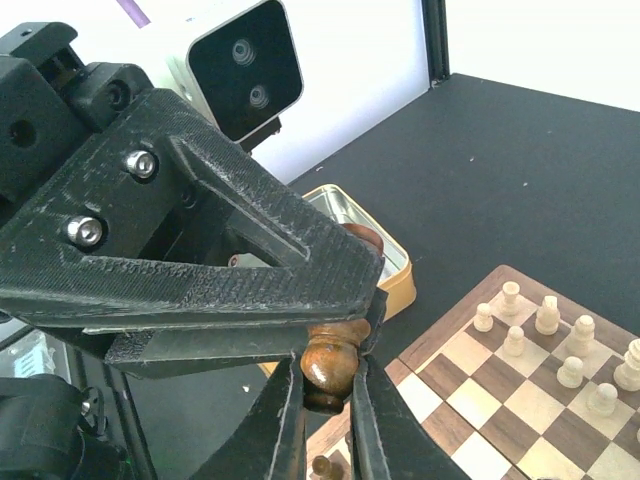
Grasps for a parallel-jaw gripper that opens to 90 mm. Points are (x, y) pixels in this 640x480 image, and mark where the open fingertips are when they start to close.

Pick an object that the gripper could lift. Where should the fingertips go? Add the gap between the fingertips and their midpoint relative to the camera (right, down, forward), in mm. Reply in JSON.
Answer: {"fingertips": [[527, 329], [565, 313]], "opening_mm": 34, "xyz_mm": [190, 66, 321]}

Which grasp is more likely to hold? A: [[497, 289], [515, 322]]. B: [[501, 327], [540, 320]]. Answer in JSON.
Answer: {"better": "A", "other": "misses"}

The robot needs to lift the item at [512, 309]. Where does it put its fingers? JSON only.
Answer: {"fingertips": [[488, 301], [531, 307]]}

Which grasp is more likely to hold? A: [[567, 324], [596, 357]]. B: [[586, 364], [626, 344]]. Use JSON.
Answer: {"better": "A", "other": "slips"}

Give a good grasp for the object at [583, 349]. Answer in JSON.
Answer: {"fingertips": [[557, 352], [601, 331]]}

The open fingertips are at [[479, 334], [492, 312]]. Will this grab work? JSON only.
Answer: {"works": true}

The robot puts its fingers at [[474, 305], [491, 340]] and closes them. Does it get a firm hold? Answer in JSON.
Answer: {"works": true}

